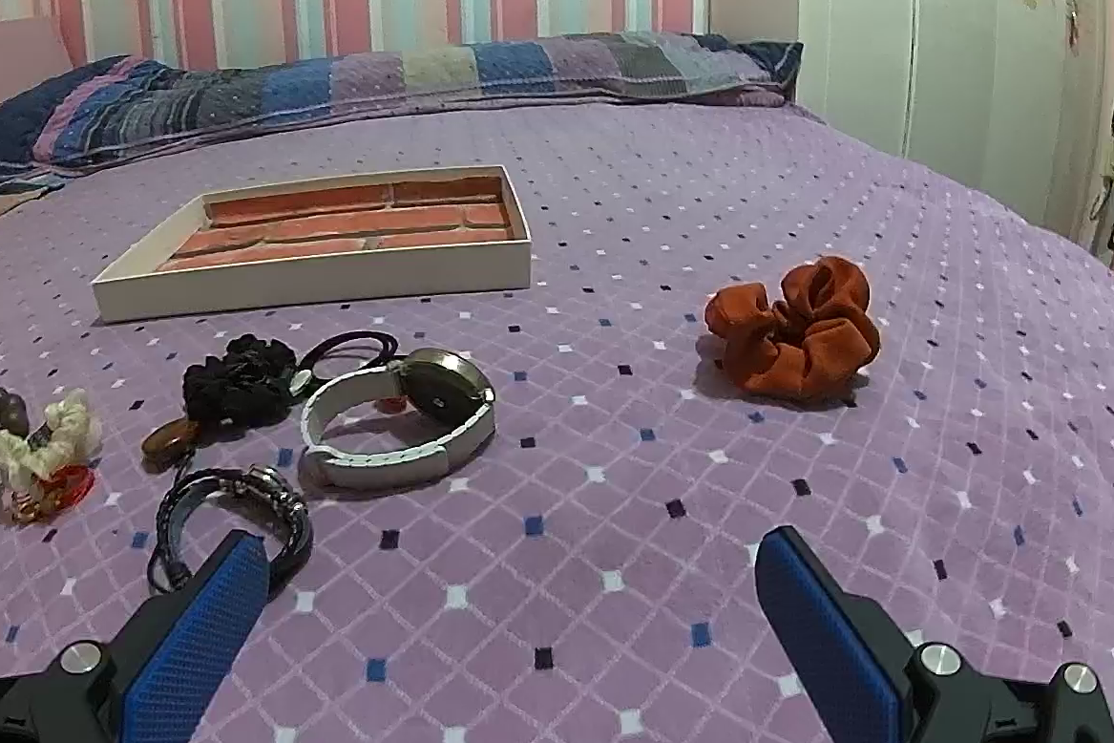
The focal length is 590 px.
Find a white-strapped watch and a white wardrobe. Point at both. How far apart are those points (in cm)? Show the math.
White-strapped watch: pixel (440, 384), depth: about 24.2 cm
White wardrobe: pixel (938, 22), depth: about 111.8 cm
Gap across the image: about 160.6 cm
Depth gap = 111.8 - 24.2 = 87.6 cm
Straight-line distance = sqrt(gap across the image^2 + depth gap^2) = sqrt(160.6^2 + 87.6^2) = 182.9 cm
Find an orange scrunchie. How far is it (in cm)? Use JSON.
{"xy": [795, 350], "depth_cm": 25.9}
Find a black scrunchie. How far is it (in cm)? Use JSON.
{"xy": [239, 388], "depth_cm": 26.3}
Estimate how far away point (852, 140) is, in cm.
95.9
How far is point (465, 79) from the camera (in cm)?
117.9
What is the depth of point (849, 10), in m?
1.130
